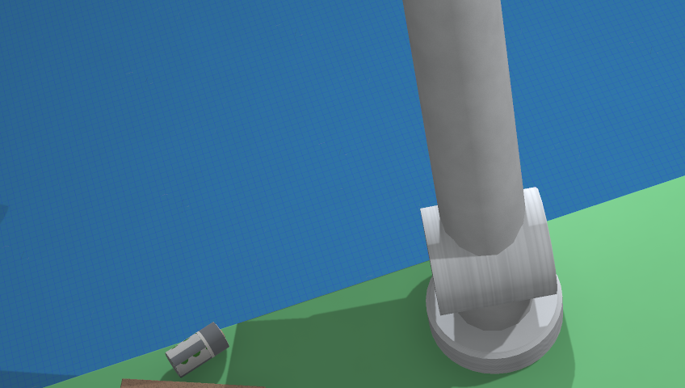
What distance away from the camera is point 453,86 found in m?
1.14

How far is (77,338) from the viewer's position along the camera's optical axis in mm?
2184

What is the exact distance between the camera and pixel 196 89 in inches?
94.24

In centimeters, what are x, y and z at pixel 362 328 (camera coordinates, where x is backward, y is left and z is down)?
(-140.4, -1.7, 11.7)

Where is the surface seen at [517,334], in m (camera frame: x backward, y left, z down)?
(-1.340, -0.145, 0.116)

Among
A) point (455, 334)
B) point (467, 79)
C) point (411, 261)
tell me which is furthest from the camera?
point (411, 261)

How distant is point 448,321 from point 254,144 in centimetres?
100.7

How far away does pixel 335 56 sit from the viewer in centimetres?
239.2

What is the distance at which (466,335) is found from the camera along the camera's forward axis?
1346 millimetres

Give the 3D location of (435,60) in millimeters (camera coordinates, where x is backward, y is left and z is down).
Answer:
(-1133, -65, -94)

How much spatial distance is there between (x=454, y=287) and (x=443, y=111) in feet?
0.55

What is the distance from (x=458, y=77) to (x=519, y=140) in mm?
1138

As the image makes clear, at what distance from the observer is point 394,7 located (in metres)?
2.43

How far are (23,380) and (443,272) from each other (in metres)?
1.05

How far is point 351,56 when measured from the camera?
7.835ft

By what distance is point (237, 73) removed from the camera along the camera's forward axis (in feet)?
7.87

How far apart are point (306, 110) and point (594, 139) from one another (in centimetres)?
41.6

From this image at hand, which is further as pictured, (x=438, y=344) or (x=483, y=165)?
(x=438, y=344)

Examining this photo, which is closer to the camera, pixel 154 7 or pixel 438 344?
pixel 438 344

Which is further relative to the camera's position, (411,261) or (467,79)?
(411,261)

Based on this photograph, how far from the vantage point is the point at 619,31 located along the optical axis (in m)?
2.35

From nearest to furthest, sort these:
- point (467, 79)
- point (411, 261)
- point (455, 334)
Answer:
point (467, 79)
point (455, 334)
point (411, 261)

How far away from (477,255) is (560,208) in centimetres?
95.3
